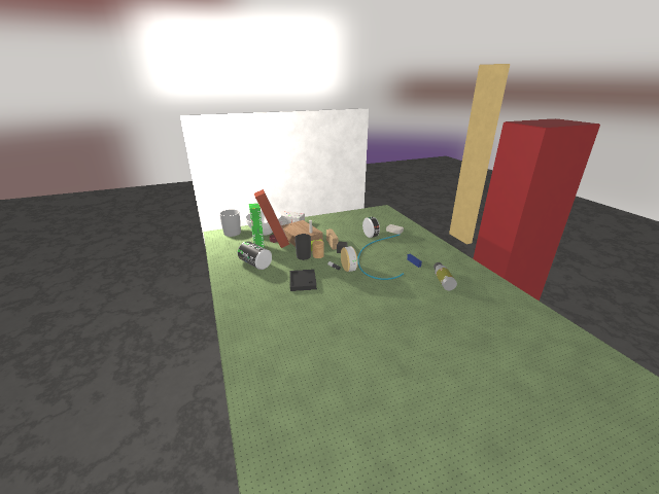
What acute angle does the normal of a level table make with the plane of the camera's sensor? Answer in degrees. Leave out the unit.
27
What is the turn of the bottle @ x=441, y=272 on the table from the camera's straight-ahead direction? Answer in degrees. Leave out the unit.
2
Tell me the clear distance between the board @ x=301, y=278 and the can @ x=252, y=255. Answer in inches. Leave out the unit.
3.6
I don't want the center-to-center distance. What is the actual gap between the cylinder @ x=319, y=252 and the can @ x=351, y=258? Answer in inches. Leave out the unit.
3.3
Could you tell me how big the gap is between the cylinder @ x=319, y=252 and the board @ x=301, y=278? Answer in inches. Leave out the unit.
4.0
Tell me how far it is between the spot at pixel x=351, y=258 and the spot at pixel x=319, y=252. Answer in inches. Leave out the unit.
6.5
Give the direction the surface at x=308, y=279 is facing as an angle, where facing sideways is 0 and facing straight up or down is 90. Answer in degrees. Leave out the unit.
89
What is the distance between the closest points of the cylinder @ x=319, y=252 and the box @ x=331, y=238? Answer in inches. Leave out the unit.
2.1
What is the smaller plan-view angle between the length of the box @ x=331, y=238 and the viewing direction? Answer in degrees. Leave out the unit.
15
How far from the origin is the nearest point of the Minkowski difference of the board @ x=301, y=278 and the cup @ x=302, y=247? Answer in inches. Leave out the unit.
3.7
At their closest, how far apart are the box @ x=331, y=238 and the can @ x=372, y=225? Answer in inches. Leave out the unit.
5.6
